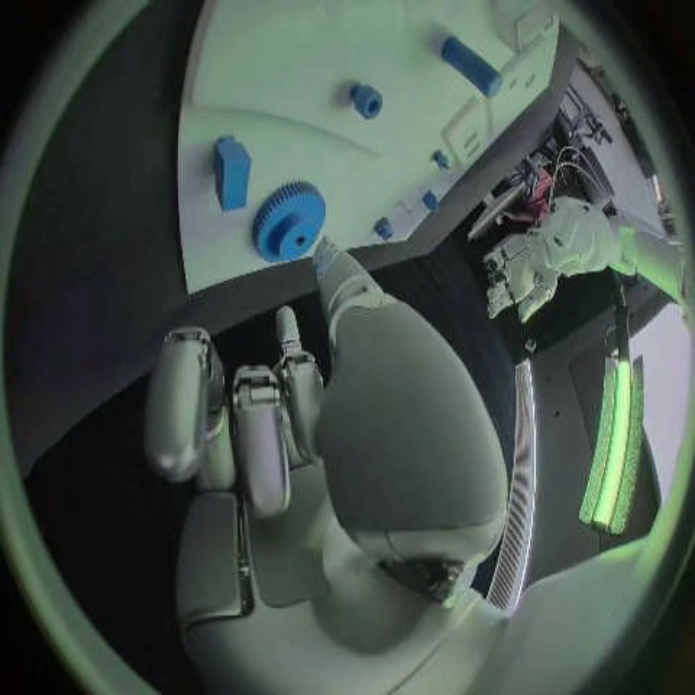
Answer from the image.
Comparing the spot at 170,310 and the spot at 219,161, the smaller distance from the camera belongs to the spot at 219,161.
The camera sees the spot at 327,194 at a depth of 147 millimeters.
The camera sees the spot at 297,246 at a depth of 143 millimeters.
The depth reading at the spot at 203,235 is 101 millimeters.
